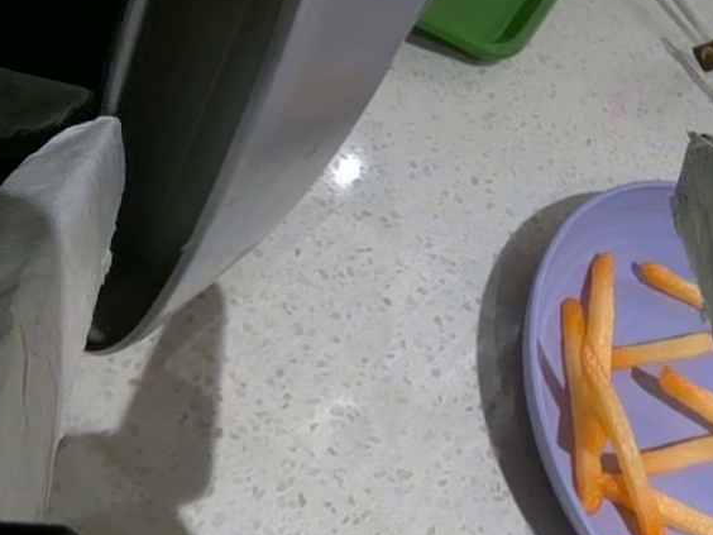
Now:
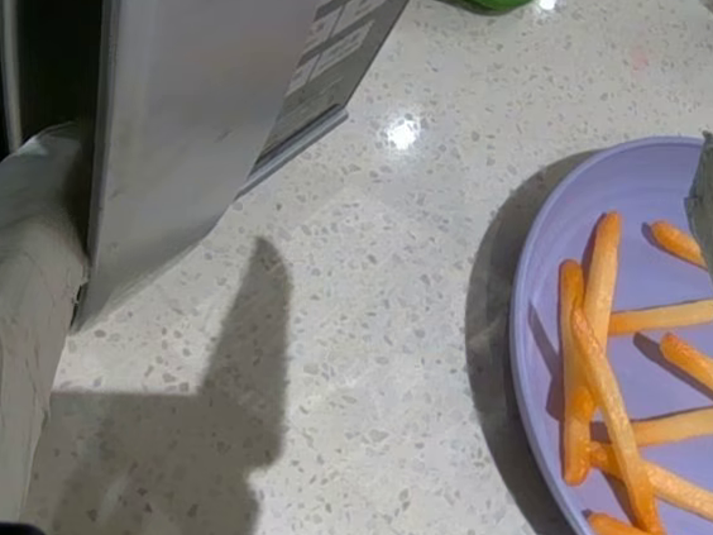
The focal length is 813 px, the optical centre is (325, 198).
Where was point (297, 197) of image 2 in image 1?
[314, 243]
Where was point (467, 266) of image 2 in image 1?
[475, 306]
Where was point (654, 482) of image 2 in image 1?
[662, 510]
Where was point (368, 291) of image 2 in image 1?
[386, 333]
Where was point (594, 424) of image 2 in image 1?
[606, 455]
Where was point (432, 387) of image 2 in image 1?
[451, 425]
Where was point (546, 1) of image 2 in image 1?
[531, 52]
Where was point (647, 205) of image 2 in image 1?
[638, 245]
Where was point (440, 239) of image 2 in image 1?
[449, 281]
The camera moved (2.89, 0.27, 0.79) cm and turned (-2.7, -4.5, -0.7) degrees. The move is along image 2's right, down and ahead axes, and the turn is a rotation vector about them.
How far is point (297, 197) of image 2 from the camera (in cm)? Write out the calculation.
Match in image 1: (314, 243)
Lens distortion: small
Without the rotation = (314, 243) rotated by (2.7, 4.5, 0.7) degrees = (378, 205)
Shift in x = 378 − 297 = 81 px
Pixels from centre = 378 − 325 = 53 px
Depth = (focal length × move right − pixels from centre × move ahead) / shift = (813 × 2.89 − 53 × 0.79) / 81 = (2349.57 − 41.87) / 81 = 2307.7 / 81 = 28.5 cm
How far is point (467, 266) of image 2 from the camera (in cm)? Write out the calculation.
Match in image 1: (475, 306)
Lens distortion: small
Without the rotation = (475, 306) rotated by (2.7, 4.5, 0.7) degrees = (540, 271)
Shift in x = 540 − 467 = 73 px
Pixels from centre = 540 − 325 = 215 px
Depth = (focal length × move right − pixels from centre × move ahead) / shift = (813 × 2.89 − 215 × 0.79) / 73 = (2349.57 − 169.85) / 73 = 2179.72 / 73 = 29.9 cm
